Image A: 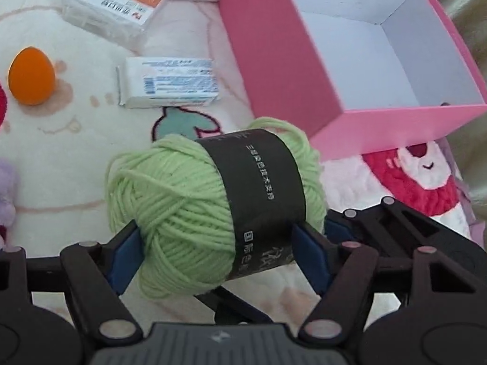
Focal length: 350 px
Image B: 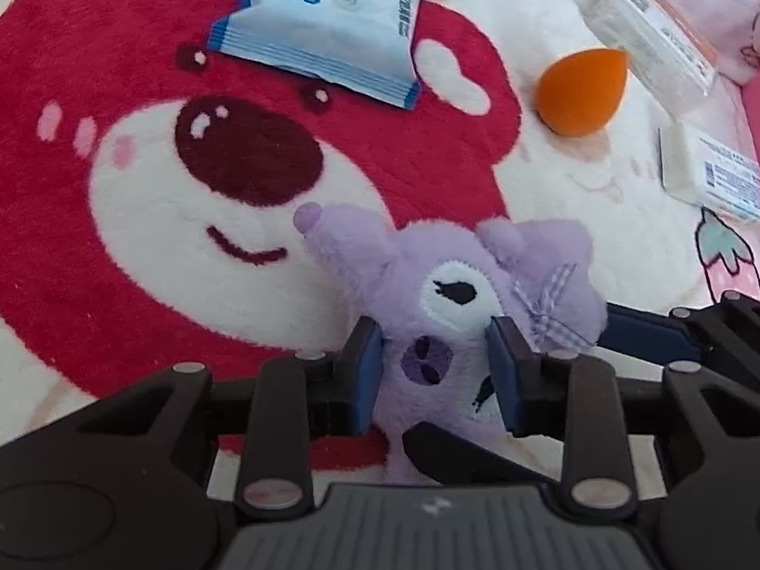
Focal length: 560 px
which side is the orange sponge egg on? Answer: right
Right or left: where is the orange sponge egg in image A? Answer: left
